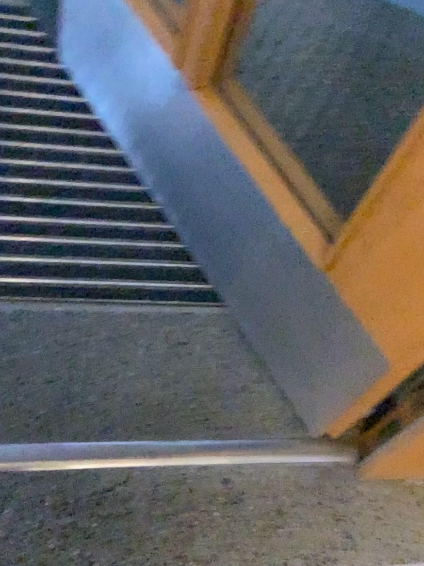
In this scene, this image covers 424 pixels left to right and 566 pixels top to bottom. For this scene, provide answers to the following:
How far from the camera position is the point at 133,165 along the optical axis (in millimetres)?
1348

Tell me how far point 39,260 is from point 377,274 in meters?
0.60

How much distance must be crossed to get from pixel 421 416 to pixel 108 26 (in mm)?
779

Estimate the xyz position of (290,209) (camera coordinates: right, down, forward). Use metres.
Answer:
(0.10, -0.10, 1.02)

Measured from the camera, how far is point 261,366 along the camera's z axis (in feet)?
4.11

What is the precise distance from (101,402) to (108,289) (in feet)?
0.62

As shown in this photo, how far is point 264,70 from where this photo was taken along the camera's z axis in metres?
1.59

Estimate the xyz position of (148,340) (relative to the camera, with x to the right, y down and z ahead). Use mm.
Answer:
(-101, 91, 1252)

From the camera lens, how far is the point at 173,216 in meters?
1.31

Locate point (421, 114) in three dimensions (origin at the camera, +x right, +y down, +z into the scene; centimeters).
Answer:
(21, -17, 76)

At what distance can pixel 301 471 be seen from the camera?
1204mm

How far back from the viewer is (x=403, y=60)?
169 cm

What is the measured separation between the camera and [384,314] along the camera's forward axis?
919mm

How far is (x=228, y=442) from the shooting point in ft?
3.97

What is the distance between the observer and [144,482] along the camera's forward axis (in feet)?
3.79

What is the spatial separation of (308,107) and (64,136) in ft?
1.65
